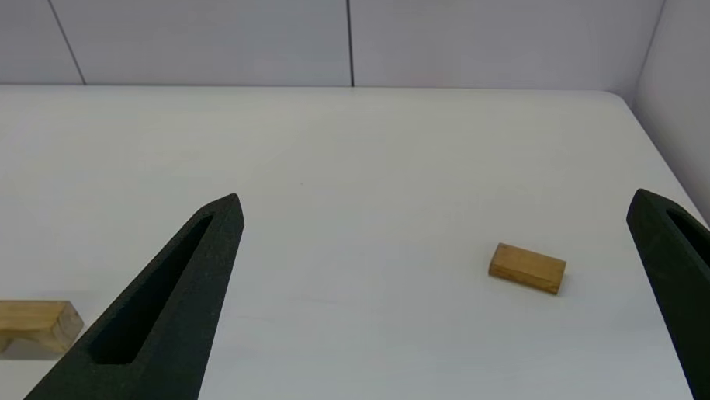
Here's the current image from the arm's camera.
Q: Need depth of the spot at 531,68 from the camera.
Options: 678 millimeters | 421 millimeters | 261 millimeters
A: 678 millimeters
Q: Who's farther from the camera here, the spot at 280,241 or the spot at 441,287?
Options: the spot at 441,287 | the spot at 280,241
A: the spot at 280,241
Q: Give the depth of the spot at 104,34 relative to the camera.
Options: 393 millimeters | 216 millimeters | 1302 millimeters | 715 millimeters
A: 715 millimeters
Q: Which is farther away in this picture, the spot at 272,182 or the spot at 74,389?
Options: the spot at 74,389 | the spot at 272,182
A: the spot at 272,182
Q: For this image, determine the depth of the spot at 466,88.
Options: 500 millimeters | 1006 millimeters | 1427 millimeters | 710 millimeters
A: 710 millimeters
